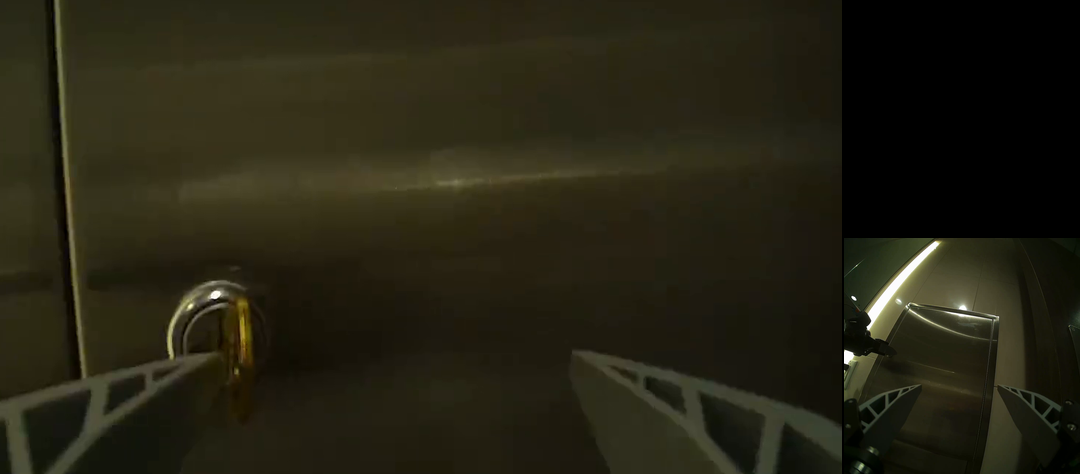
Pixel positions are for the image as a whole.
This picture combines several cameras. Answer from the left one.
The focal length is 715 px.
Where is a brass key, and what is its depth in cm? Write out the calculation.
Location: (238, 357)
Edges: (236, 298), (241, 422)
Span in the image = sqrt((241 - 236)^2 + (422 - 298)^2) = 124 px
Real span ≈ 2.5 cm
Distance = focal length * real span / span in the image = 715 * 2.5 / 124 = 14.4 cm
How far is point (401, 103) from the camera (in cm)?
15.3
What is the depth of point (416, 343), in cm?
15.4
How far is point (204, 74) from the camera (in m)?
0.140
